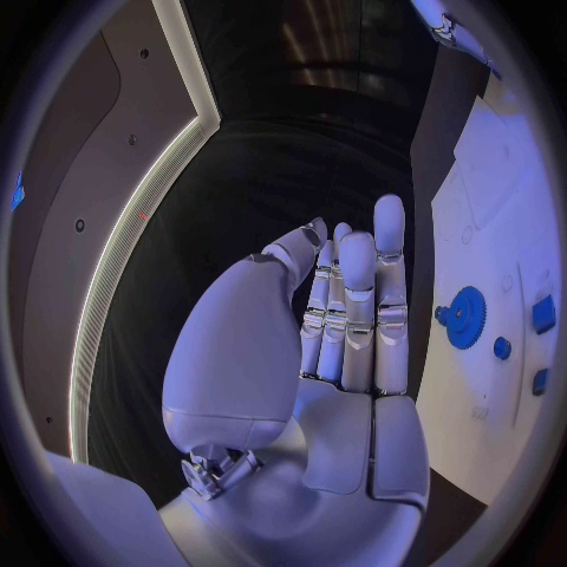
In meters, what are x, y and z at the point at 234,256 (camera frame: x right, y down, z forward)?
(-0.241, -0.104, 0.730)

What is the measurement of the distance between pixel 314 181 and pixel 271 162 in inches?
12.03

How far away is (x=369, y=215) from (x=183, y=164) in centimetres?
147.9

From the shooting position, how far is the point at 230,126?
1.13m

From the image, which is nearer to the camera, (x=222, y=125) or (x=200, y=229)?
(x=200, y=229)

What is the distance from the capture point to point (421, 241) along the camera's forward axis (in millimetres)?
293

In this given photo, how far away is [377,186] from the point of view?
0.69 metres

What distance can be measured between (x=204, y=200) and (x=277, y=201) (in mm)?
497

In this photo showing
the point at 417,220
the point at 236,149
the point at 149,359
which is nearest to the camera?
the point at 417,220

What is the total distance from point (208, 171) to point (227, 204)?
0.40m

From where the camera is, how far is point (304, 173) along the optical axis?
2.585 ft

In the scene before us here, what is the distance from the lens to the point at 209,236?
80.1 cm

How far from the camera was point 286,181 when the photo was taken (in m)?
0.79

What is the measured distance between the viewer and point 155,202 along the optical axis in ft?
3.26

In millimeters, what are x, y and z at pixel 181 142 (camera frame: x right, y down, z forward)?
(-908, -991, 1019)

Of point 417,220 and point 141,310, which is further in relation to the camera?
point 141,310

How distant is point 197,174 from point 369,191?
3.855 feet

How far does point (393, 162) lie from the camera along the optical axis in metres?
0.73

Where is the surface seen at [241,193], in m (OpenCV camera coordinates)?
(-0.251, -0.415, 0.840)

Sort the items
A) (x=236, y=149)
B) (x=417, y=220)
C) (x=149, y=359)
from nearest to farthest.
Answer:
1. (x=417, y=220)
2. (x=149, y=359)
3. (x=236, y=149)

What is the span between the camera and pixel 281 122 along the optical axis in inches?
39.00

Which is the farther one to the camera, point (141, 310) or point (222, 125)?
point (222, 125)

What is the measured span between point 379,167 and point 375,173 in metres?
0.06
